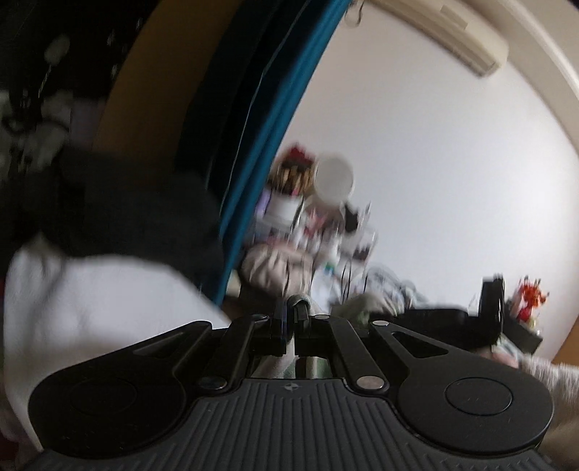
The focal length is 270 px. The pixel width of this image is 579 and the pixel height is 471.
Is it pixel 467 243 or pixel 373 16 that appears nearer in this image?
pixel 373 16

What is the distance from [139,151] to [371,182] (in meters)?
0.957

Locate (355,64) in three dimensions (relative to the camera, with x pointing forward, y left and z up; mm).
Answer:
(1025, -298, 808)

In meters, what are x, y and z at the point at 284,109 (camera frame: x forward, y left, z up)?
(0.472, 0.011, 0.247)

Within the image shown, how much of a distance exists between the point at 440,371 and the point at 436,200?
1348 mm

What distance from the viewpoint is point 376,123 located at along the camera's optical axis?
109.5 cm

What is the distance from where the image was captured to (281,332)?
9.7cm

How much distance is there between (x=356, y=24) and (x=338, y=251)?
1102 mm

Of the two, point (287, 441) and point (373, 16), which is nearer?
point (287, 441)

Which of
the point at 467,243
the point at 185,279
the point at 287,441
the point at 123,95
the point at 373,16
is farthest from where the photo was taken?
the point at 467,243

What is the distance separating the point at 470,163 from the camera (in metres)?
1.144

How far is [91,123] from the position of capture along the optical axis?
0.638 meters

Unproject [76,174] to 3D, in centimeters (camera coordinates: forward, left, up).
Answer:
(22.6, 24.3, 7.3)

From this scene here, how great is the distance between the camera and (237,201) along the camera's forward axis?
1.768 feet

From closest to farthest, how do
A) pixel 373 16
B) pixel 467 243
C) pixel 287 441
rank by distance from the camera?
1. pixel 287 441
2. pixel 373 16
3. pixel 467 243

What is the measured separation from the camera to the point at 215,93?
0.421 meters

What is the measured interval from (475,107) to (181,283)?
61.17 inches

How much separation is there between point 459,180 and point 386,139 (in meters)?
0.459

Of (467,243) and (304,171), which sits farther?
(467,243)

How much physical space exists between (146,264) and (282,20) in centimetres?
46.4

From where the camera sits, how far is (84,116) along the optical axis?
0.629 meters

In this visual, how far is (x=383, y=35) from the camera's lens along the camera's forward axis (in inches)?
38.48

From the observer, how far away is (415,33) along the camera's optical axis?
0.964 meters
